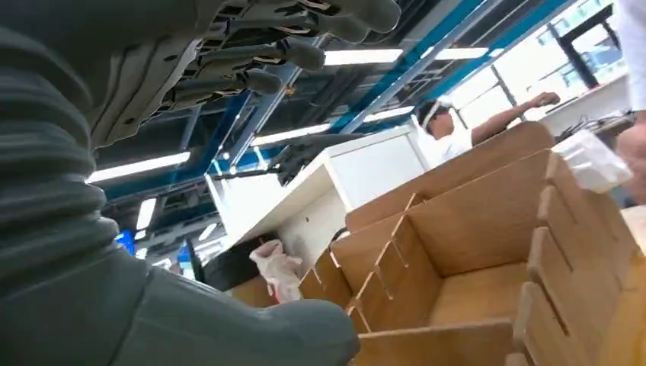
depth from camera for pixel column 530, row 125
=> 182 mm
